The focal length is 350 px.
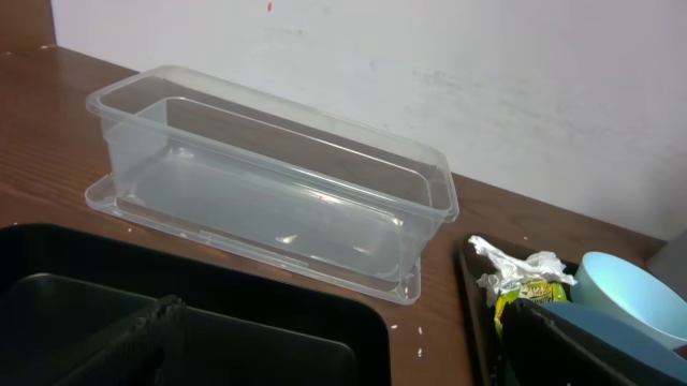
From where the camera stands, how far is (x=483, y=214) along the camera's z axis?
1.743 feet

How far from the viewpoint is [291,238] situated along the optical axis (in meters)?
0.328

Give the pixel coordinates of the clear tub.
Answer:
(268,182)

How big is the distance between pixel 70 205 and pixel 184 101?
0.152 meters

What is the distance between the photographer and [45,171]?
0.337m

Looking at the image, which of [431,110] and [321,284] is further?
[431,110]

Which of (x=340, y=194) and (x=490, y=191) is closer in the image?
(x=340, y=194)

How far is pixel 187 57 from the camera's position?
574 millimetres

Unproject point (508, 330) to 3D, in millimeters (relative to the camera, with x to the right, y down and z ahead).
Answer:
(44, 37, 94)

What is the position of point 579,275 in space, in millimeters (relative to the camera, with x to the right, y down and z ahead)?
(255, 89, 378)

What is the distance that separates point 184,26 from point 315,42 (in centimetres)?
21.3

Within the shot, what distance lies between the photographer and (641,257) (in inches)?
22.05

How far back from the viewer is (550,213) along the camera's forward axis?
0.602 metres

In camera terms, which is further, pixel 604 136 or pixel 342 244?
pixel 604 136

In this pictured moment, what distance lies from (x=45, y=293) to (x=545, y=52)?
64.6 centimetres

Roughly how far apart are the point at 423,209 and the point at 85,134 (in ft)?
1.312

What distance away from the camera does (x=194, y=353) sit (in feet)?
0.769

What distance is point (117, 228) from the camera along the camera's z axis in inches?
12.03

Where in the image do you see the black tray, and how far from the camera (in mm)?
(215,320), 258 mm
